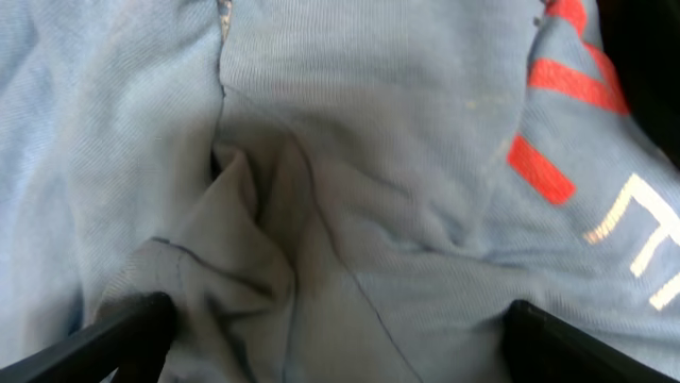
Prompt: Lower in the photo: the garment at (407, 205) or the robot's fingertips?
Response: the robot's fingertips

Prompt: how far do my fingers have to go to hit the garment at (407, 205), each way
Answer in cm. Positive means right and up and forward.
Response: [2.0, 2.5, 1.6]

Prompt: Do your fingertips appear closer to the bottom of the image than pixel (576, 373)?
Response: no

